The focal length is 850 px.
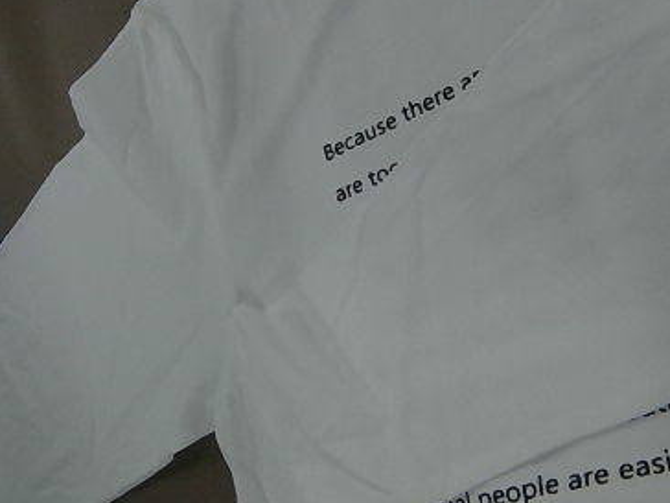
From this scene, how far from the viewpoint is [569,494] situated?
36.8 centimetres

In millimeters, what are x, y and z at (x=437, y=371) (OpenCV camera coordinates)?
(48, 56, 403)

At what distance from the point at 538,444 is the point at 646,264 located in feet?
0.30

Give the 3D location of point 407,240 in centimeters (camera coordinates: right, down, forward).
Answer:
(3.5, -0.6, 41.3)

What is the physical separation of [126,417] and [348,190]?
0.677 feet

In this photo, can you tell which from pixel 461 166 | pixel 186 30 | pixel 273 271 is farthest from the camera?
pixel 186 30

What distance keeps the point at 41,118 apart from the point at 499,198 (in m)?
0.34

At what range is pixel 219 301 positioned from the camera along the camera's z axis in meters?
0.48

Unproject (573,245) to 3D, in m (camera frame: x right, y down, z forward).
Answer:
(0.102, -0.003, 0.367)

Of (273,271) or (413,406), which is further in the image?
(273,271)

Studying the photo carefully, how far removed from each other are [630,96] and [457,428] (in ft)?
0.54

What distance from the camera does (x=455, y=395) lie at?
15.63 inches

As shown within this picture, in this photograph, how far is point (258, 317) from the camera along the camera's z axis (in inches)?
18.11

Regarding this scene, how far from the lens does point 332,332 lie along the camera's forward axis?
1.430ft

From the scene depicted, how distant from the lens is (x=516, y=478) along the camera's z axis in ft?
1.25

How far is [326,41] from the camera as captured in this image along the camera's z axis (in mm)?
442

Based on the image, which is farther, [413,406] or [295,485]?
[295,485]

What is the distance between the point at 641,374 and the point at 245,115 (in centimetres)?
24.7

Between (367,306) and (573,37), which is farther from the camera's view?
(367,306)

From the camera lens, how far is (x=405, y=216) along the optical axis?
414mm

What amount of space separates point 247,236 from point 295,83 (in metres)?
0.09

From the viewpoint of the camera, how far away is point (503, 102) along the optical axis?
1.265 ft

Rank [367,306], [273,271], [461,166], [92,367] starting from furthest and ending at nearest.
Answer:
1. [92,367]
2. [273,271]
3. [367,306]
4. [461,166]
